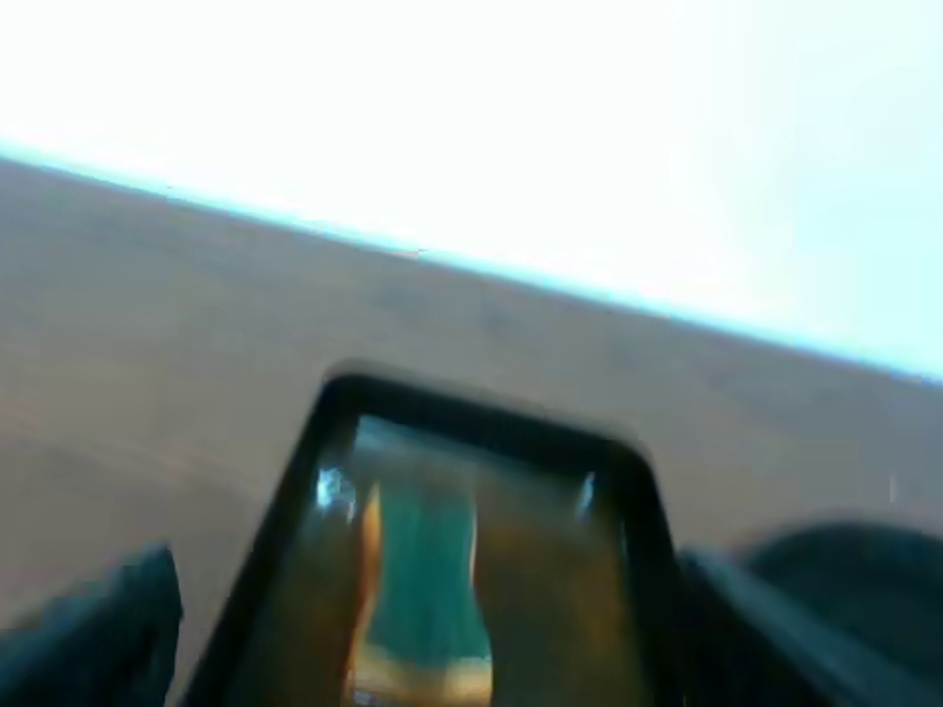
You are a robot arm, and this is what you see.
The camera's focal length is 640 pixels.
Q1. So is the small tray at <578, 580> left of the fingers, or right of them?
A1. right

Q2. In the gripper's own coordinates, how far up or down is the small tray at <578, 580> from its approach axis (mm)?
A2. 168 down

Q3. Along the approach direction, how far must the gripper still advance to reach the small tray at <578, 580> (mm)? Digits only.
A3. 165

